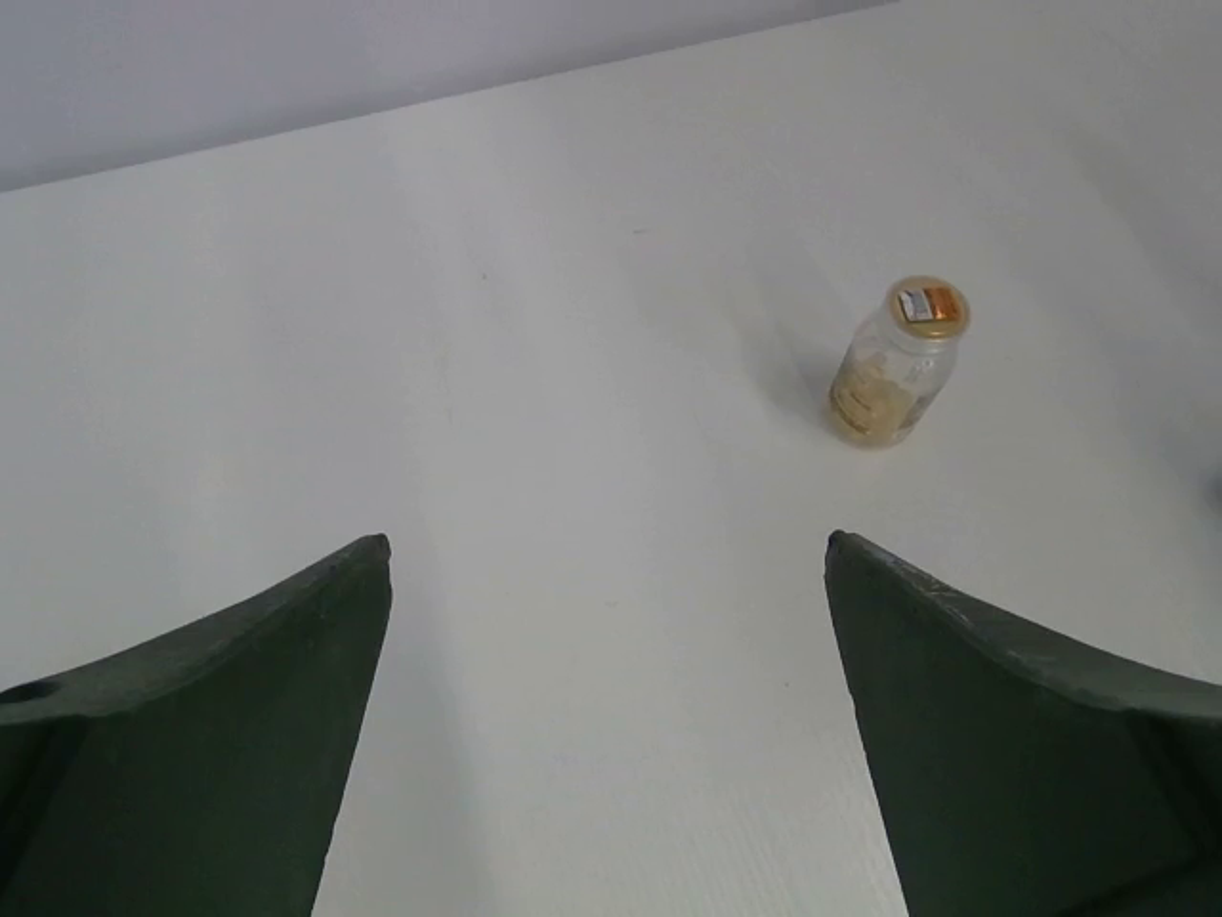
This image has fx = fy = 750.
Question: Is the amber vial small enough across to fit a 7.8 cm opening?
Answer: yes

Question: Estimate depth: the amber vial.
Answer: roughly 34.5 cm

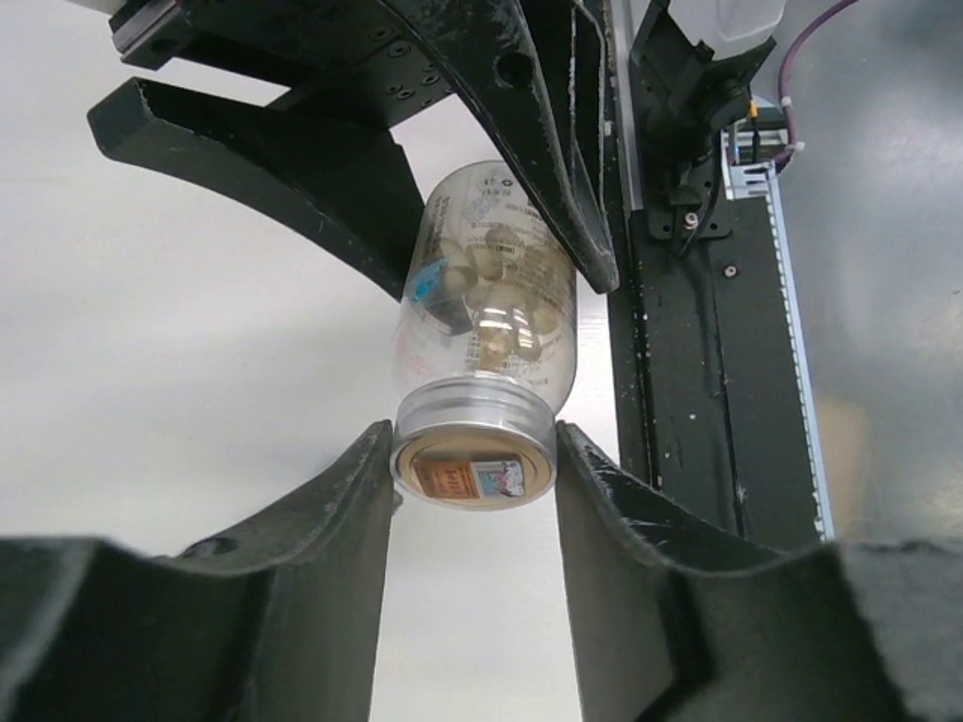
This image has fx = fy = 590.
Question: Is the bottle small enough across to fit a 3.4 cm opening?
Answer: no

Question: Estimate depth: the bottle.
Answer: roughly 14.7 cm

